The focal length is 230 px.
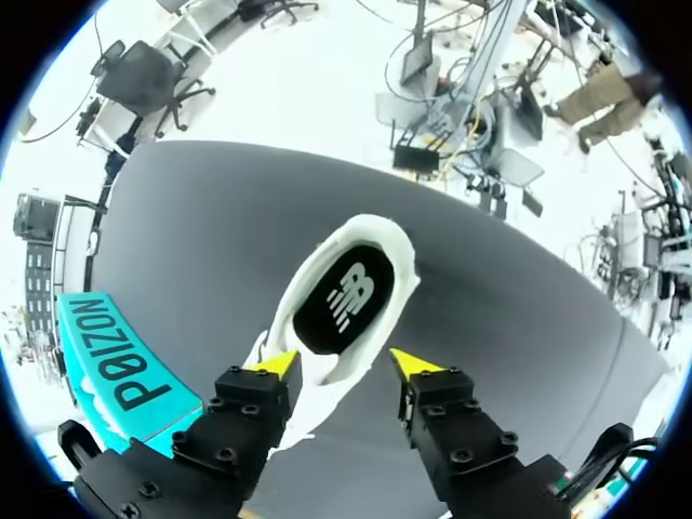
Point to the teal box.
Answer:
(119, 369)

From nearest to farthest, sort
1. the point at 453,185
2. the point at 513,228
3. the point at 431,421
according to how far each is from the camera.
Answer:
the point at 431,421, the point at 513,228, the point at 453,185

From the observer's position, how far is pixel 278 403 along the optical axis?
3.11 inches

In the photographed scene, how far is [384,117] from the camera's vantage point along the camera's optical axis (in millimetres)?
852

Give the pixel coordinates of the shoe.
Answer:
[358, 243]

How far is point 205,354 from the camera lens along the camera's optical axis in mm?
260

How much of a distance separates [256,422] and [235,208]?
266mm

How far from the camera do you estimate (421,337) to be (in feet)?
0.744

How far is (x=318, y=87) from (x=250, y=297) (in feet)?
4.724

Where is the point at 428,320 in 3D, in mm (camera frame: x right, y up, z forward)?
(87, -58, 227)

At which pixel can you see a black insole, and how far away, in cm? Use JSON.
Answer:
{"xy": [342, 301], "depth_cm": 20.0}

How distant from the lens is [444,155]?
0.850 meters

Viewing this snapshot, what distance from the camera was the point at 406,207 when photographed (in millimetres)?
239

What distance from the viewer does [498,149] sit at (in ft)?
2.265

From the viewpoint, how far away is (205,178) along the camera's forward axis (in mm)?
279

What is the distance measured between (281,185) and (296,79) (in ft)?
4.827

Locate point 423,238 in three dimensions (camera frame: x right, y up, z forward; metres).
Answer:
(0.082, 0.029, 0.234)

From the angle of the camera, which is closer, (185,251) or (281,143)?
(185,251)

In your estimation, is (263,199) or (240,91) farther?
(240,91)

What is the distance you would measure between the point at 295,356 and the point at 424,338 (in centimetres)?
16.0
